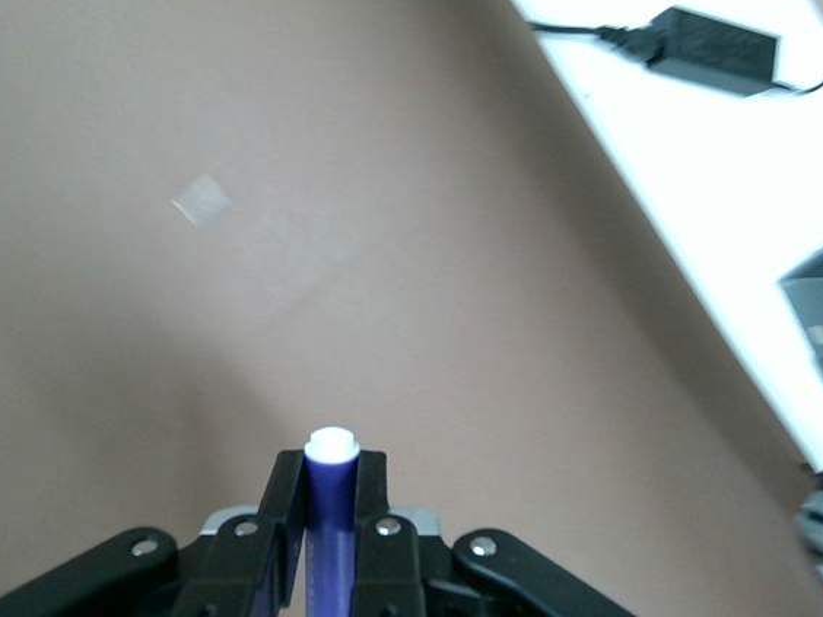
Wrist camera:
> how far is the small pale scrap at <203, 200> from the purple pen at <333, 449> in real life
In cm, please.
I get 27.4 cm.
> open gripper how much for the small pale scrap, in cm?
Probably around 3.0 cm.
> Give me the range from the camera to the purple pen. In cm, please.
Its depth is about 14.6 cm.
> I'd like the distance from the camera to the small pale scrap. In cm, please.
About 38.3 cm.
